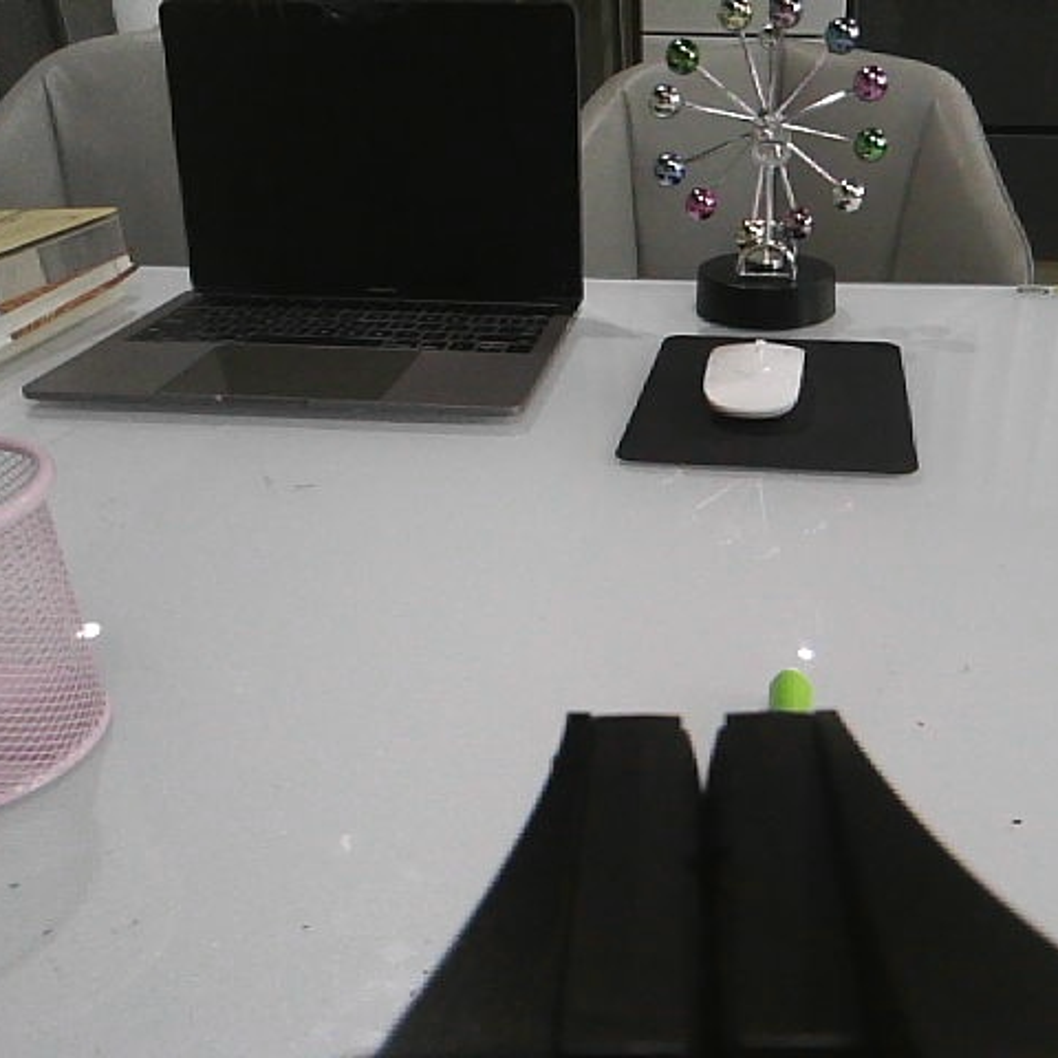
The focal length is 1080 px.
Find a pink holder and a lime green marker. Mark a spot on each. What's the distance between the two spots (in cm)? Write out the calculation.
Pink holder: at (47, 710), depth ~ 36.0 cm
Lime green marker: at (792, 693), depth ~ 38.9 cm
Difference across the image ~ 24.8 cm
Depth difference = 38.9 - 36.0 = 2.9 cm
Total distance = sqrt(difference across the image**2 + depth difference**2) = sqrt(24.8**2 + 2.9**2) = 25.0 cm
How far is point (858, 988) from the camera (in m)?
0.079
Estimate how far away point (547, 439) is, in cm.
61.6
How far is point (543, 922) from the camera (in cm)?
8.2
